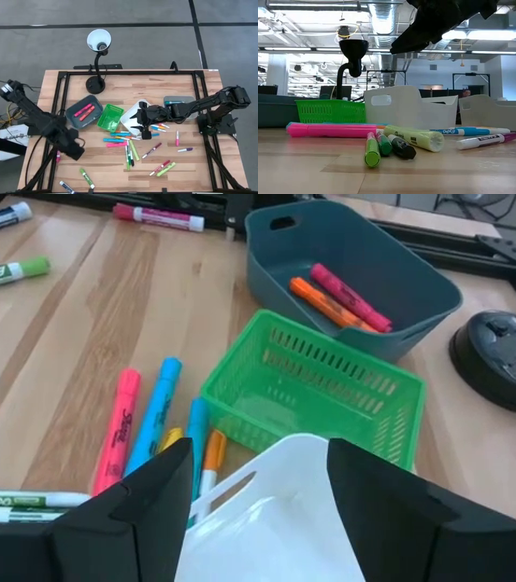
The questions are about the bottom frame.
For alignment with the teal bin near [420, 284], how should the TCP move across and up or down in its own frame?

Getting the TCP in line with the teal bin near [420, 284] takes 18.3 cm to the right and 3.1 cm up.

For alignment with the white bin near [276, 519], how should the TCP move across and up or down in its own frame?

Getting the TCP in line with the white bin near [276, 519] takes 2.4 cm to the right and 12.0 cm down.

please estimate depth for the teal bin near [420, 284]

The distance between the lens and the teal bin near [420, 284] is 34.8 cm.

